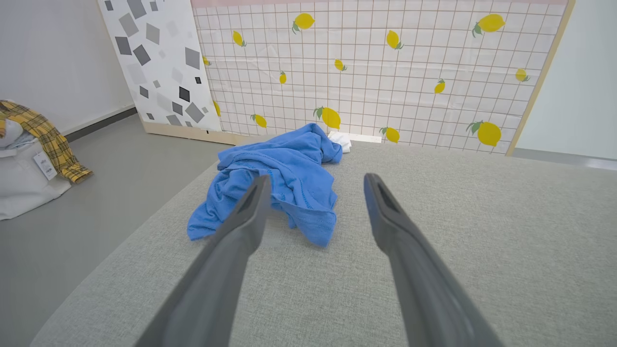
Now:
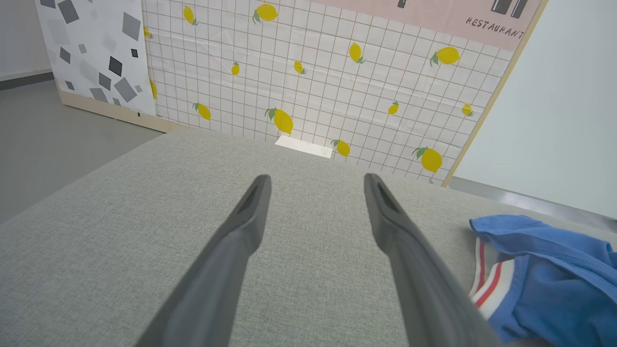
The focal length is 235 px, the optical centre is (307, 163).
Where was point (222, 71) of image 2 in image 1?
[272, 82]
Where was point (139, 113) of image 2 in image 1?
[207, 131]
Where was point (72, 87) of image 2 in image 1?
[152, 118]
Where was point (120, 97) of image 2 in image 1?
[191, 119]
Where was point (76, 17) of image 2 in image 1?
[148, 59]
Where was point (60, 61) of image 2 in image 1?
[141, 97]
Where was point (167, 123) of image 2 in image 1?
[231, 135]
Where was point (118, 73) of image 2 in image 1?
[187, 99]
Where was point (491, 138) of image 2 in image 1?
[557, 100]
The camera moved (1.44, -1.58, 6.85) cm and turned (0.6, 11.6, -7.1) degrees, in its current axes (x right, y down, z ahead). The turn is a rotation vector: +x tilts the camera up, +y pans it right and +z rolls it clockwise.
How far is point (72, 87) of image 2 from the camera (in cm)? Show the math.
In image 1: (152, 118)
Lens distortion: too large to triangulate
Depth by eye ~ 106.1 cm
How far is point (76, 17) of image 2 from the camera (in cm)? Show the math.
In image 1: (148, 59)
Lens distortion: too large to triangulate
Depth by eye ~ 87.4 cm
